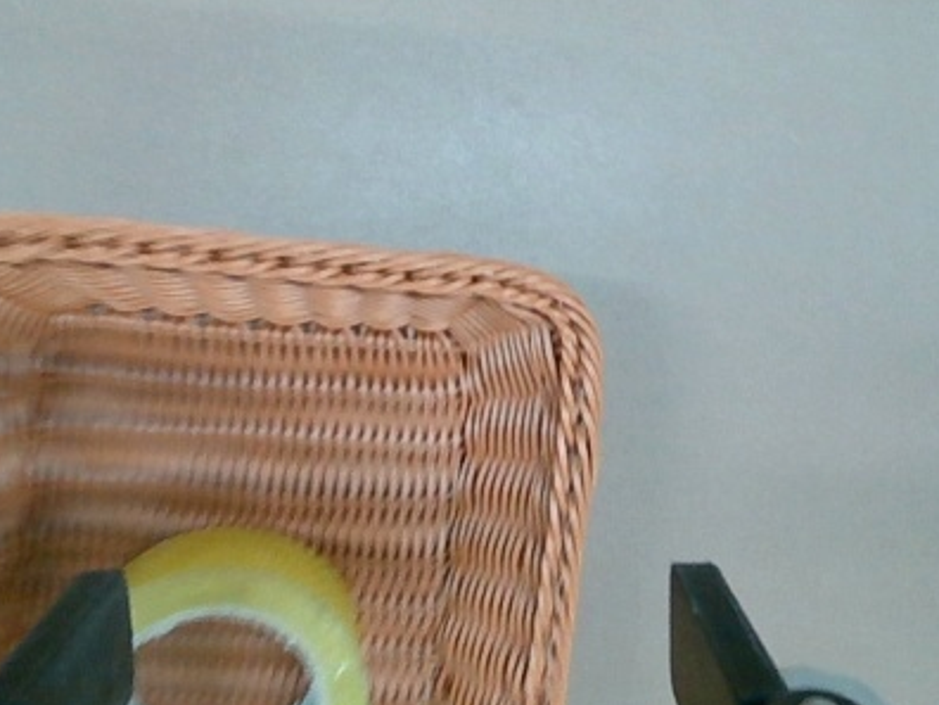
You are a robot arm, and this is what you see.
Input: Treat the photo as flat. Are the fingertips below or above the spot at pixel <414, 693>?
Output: above
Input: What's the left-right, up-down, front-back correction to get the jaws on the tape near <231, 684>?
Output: left 3.2 inches, then down 5.5 inches, then forward 7.5 inches
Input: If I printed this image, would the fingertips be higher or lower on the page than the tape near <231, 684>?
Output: higher
